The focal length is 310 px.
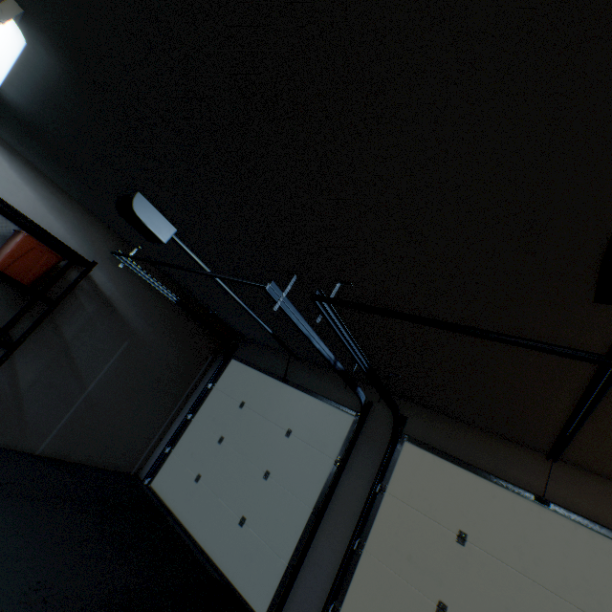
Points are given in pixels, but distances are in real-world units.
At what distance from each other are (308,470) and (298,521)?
473 millimetres

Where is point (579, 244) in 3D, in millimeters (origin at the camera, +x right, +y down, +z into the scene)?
(838, -189, 936)

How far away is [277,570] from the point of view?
300 centimetres

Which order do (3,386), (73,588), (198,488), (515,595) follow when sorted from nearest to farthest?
1. (73,588)
2. (515,595)
3. (3,386)
4. (198,488)

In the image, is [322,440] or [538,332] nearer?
[538,332]

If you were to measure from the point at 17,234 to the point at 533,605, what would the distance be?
200 inches

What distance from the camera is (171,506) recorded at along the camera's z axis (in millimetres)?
3895

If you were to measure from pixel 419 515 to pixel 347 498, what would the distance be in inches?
27.4

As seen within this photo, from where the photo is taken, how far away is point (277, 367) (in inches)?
175

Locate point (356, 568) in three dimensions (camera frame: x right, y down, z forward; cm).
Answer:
(45, 236, 275)

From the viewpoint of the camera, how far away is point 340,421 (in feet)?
11.7

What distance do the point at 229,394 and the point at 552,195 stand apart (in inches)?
173

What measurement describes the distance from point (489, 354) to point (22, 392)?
4.36 metres

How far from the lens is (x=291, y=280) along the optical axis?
2057 millimetres

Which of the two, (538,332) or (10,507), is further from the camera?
(10,507)

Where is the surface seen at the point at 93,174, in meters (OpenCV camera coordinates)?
(-1.69, -1.04, 2.43)

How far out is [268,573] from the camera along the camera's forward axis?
3.02 meters

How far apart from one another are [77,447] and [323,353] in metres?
3.45

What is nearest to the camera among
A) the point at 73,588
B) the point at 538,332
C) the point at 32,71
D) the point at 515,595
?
the point at 538,332

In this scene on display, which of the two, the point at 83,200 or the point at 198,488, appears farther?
the point at 198,488

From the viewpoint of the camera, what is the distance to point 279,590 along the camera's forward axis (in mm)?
2900

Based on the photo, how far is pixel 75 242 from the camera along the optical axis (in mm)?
3342

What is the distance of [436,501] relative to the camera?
9.09ft
